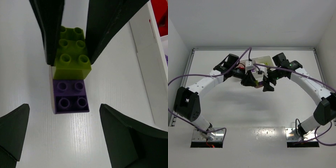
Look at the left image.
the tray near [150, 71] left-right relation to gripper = right
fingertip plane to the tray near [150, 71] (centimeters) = 13
